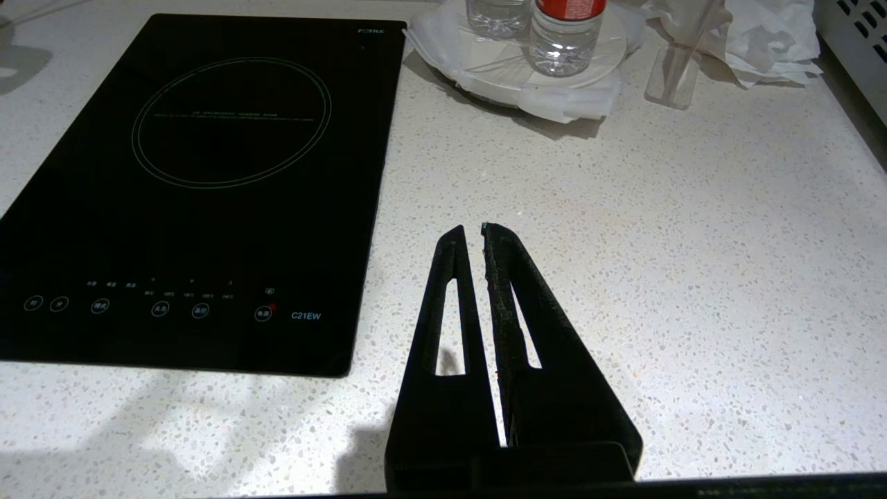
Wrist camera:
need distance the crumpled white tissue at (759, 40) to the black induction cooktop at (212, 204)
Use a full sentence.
From the crumpled white tissue at (759, 40) to the black induction cooktop at (212, 204) it is 557 mm.
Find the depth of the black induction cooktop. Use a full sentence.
Looking through the camera, the black induction cooktop is about 379 mm away.
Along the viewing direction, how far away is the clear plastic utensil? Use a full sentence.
As far as I can tell, the clear plastic utensil is 466 mm from the camera.
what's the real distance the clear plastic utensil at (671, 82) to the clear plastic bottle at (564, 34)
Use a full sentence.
Taking depth into account, the clear plastic utensil at (671, 82) and the clear plastic bottle at (564, 34) are 149 mm apart.
